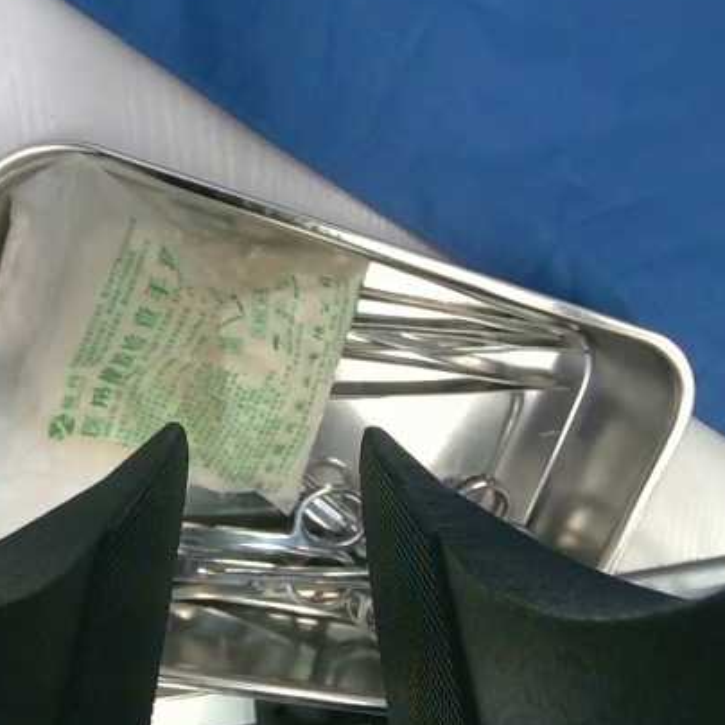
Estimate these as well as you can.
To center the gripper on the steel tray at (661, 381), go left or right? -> Going by the photo, right.
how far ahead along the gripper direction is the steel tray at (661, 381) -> 6.8 cm in the pointing direction.
